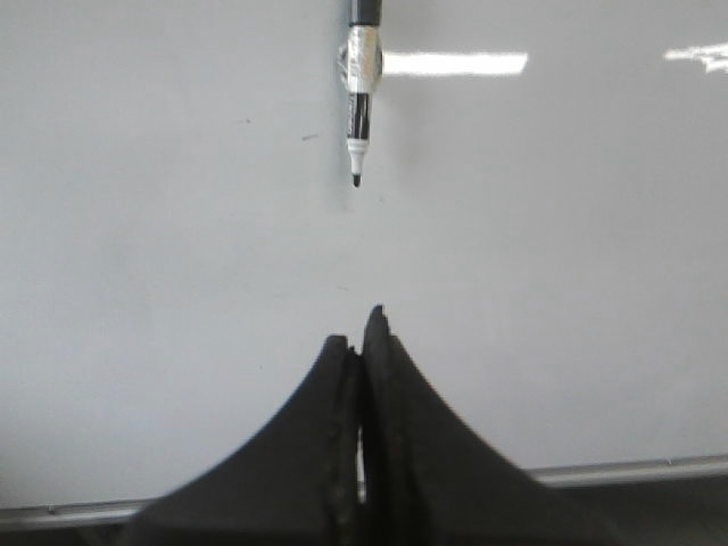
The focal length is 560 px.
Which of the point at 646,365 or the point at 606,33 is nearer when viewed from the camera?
the point at 606,33

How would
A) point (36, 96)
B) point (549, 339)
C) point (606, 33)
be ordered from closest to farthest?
point (36, 96), point (606, 33), point (549, 339)

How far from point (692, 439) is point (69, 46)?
543 mm

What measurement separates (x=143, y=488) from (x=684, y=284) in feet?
1.43

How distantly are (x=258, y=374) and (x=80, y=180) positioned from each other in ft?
0.59

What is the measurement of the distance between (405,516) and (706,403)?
0.48m

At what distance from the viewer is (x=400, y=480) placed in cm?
7.2

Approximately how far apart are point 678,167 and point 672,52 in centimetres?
8.0

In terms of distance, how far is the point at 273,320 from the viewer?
1.331ft

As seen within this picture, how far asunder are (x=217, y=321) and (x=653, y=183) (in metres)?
0.33

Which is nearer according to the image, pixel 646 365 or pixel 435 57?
pixel 435 57

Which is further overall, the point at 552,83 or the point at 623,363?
the point at 623,363

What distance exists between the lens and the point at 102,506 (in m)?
0.43

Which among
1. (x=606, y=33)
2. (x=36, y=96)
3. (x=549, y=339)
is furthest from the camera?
(x=549, y=339)

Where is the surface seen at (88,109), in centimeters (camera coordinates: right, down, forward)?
(-17.8, -8.9, 36.1)

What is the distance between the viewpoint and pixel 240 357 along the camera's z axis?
40.9cm

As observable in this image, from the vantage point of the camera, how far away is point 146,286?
391 millimetres

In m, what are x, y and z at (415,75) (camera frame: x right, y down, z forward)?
(0.034, -0.116, 0.378)

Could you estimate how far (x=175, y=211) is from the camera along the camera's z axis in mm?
381

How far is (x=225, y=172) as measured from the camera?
37.9 centimetres

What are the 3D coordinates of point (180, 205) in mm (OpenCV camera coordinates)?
(-126, -29, 381)

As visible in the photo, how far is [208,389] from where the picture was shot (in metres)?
0.41

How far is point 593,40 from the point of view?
383 mm
